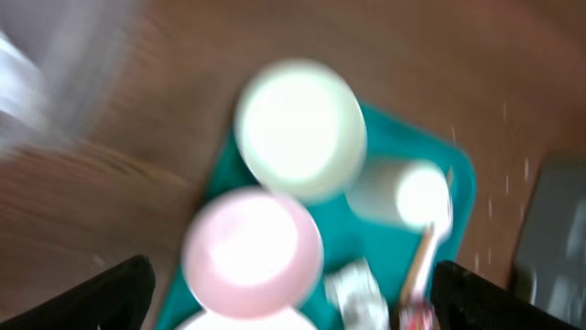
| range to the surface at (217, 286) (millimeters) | 270 |
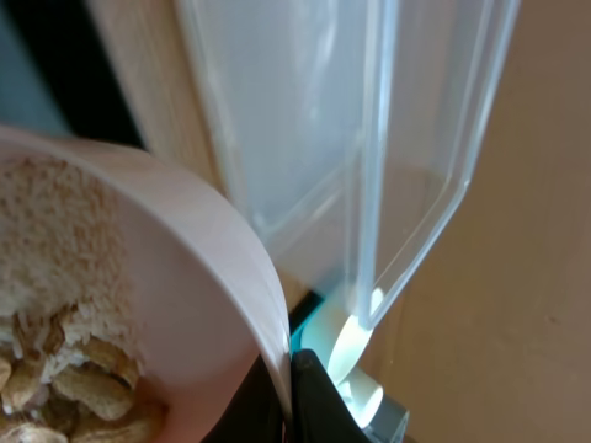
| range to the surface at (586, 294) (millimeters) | 578 |
